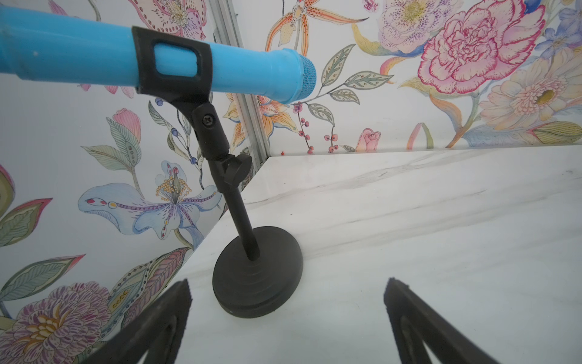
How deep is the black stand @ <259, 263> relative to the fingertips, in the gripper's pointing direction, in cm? 11.3 cm
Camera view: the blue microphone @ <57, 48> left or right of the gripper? left
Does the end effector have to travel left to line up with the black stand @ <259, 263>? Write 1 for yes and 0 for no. 1
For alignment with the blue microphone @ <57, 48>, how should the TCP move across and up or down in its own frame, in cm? 11.7 cm left and 9.6 cm up
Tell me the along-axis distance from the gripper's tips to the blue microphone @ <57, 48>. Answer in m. 0.061 m
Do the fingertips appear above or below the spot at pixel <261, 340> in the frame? above
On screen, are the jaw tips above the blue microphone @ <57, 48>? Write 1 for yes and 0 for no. 0
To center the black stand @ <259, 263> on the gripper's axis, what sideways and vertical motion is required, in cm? 3.2 cm left and 10.7 cm down
